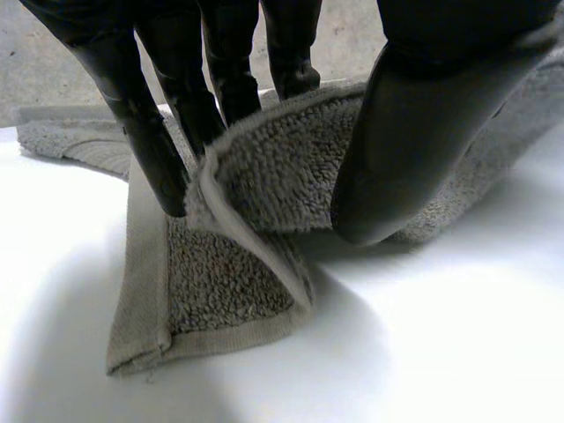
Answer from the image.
Depth of the surface at (8, 88) from the viewer? 20.1 inches
The surface at (338, 35) or the surface at (50, 123), farther from camera? the surface at (338, 35)
From this vantage point, how far off is the surface at (84, 129)? 11.8 inches
Of the surface at (21, 19) and the surface at (350, 56), which one is farther from the camera? the surface at (350, 56)
Can you tell how far the surface at (358, 74) is from the camera? 34.2 inches
